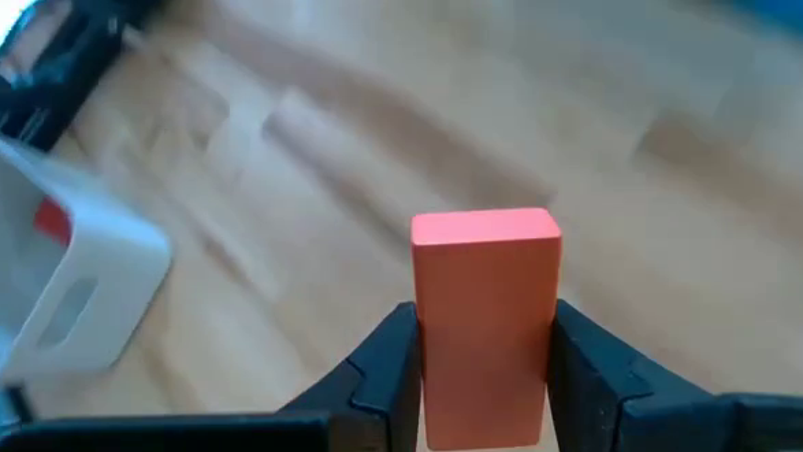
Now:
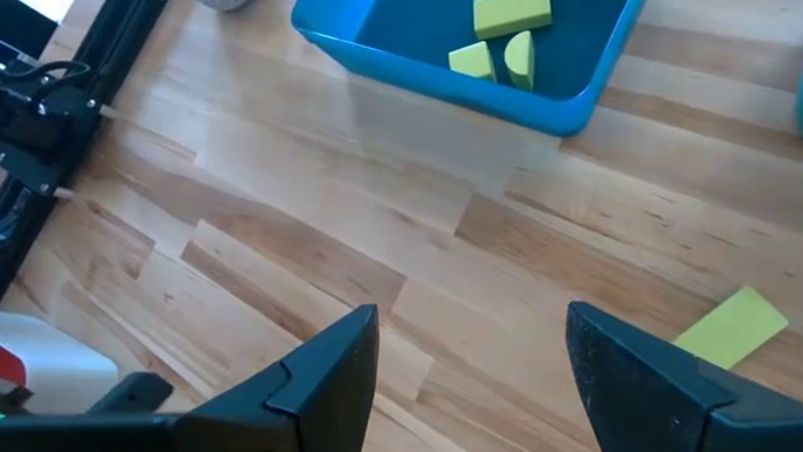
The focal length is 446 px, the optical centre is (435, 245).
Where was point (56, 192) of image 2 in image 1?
[125, 32]
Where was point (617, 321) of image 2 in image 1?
on the gripper
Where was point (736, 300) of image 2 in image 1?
out of view
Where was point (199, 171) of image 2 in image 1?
[295, 32]
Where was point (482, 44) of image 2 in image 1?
out of view
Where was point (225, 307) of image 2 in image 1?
[306, 197]
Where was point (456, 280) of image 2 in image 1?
[623, 213]
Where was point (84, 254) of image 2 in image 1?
[147, 111]
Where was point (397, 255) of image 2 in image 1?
[544, 169]
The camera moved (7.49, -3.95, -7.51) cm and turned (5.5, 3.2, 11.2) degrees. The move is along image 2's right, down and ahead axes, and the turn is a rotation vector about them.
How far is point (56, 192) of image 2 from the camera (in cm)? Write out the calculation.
In image 1: (125, 32)
Lens distortion: small
Corrected for the turn = (125, 32) rotated by (-5.5, -3.2, -11.2) degrees = (66, 140)
Disparity in y = 140 - 192 = -52 px
Pixels from centre = 140 - 245 = -105 px
Depth = (focal length · move down - pixels from centre · move ahead) / disparity = (446 · (-3.95) - (-105) · (-7.51)) / (-52) = (-1761.7 - 788.55) / (-52) = -2550.25 / (-52) = 49.0 cm
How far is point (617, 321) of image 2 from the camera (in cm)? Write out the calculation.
In image 1: it moves with the camera, so can't triangulate
Depth ≈ 9.3 cm
